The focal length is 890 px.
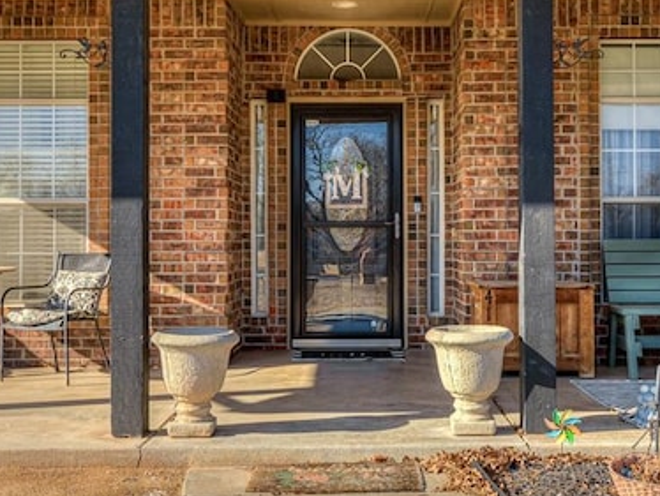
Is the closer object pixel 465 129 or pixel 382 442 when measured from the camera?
pixel 382 442

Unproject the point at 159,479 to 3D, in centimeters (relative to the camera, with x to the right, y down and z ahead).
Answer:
(-82, 111, 441)

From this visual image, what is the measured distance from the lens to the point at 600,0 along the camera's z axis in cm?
693

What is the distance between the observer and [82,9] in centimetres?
702

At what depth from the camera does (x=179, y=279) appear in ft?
22.8

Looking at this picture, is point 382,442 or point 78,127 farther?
point 78,127

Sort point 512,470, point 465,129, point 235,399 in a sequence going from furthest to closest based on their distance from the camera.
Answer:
point 465,129, point 235,399, point 512,470

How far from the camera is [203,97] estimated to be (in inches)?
272

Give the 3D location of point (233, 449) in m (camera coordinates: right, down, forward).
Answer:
(-0.48, 1.01, 4.58)

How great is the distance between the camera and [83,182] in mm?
7113

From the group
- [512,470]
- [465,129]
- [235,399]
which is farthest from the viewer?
[465,129]

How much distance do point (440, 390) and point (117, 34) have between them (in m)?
3.08

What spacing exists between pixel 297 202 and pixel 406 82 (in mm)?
1427

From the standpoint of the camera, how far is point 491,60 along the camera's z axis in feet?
22.5

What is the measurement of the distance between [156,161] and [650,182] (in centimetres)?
391

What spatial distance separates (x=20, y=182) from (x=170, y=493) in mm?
3779

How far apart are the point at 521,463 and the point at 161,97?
13.3 feet

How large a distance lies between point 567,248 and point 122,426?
3.75 metres

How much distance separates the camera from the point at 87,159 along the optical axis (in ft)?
23.2

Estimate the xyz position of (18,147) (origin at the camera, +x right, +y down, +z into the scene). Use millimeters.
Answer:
(-2468, -801, 7121)

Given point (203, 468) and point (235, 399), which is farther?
point (235, 399)

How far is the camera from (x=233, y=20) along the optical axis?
722 centimetres

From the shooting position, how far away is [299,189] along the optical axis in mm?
7910
